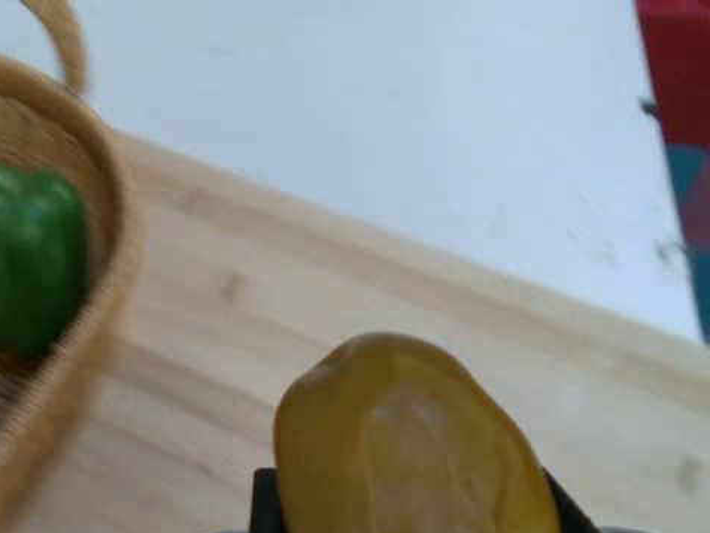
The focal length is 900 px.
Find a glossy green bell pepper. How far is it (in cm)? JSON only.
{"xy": [15, 232], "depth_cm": 42.1}
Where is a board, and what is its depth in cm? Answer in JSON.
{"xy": [257, 279], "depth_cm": 51.0}
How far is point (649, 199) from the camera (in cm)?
55.8
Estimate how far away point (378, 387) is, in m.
0.152
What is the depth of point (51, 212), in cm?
42.9
